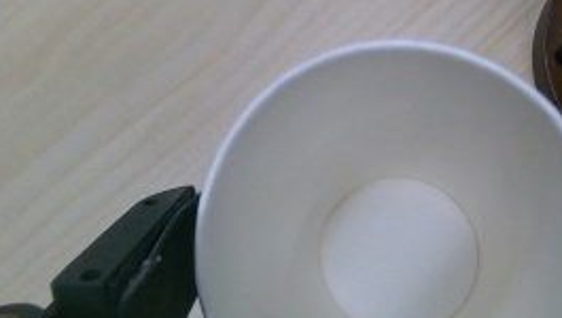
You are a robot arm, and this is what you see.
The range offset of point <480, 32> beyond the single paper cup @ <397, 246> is 6 centimetres.
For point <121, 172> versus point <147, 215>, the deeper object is point <121, 172>.
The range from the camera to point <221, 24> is 18 centimetres.
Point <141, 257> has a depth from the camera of 7 centimetres.
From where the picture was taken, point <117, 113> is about 18 centimetres away.
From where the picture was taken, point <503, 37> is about 17 centimetres away.
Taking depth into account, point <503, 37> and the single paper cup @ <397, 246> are 11 centimetres apart.
